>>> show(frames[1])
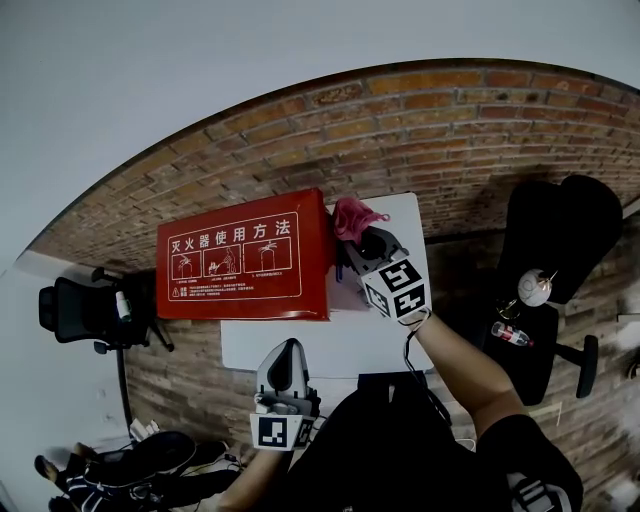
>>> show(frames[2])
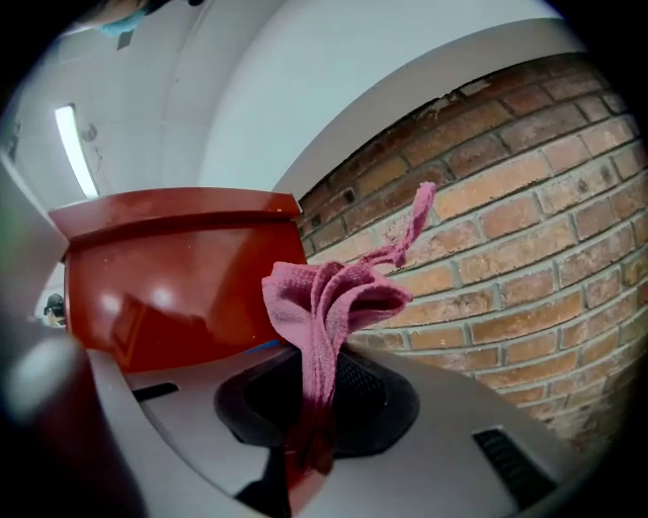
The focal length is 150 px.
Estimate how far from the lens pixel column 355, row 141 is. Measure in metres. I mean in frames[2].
0.232 m
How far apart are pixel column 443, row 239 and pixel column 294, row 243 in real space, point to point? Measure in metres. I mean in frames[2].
0.252 m
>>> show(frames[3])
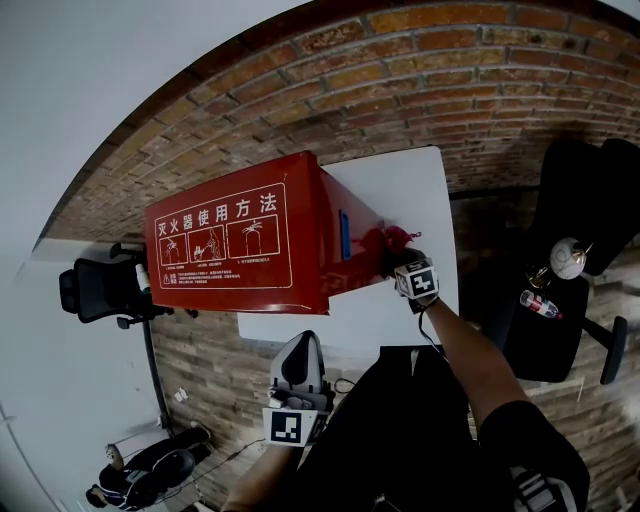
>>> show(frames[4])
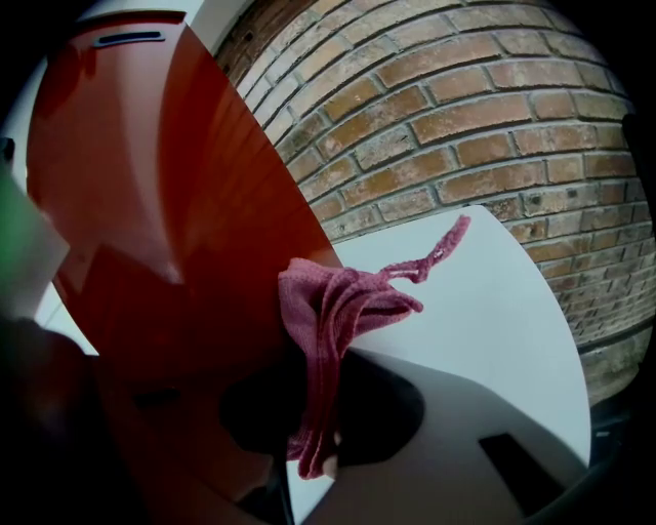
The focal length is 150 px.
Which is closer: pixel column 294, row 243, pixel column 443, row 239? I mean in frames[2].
pixel column 294, row 243
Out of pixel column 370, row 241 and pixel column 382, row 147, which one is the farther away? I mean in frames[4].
pixel column 370, row 241
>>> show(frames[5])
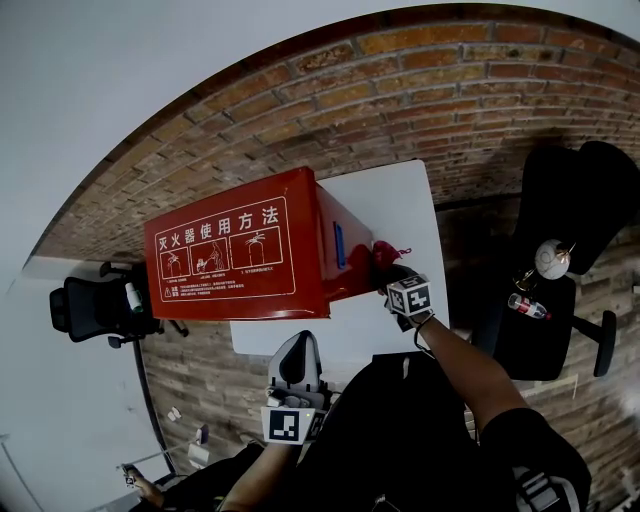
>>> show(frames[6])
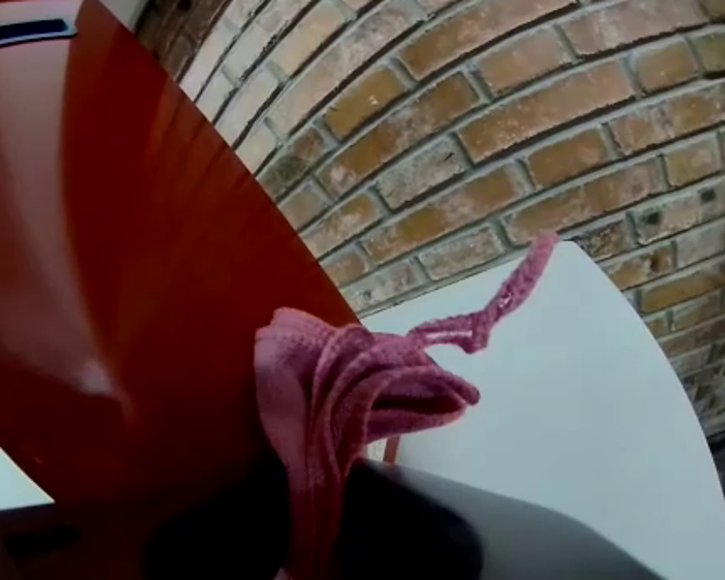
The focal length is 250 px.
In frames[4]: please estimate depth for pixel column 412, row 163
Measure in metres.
0.237 m
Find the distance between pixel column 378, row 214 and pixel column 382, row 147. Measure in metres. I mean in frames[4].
0.143 m
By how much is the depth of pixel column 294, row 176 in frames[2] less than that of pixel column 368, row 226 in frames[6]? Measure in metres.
0.093 m
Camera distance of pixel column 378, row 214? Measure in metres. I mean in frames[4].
0.333 m
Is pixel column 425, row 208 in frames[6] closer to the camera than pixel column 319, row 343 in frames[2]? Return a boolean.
false
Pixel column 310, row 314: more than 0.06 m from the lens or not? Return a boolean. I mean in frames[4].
true
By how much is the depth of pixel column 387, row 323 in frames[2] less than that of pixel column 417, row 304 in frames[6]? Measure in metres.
0.102 m
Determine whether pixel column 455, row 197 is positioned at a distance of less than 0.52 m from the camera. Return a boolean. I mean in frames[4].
true
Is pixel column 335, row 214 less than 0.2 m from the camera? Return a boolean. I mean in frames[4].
false
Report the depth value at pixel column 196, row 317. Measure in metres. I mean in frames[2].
0.076 m
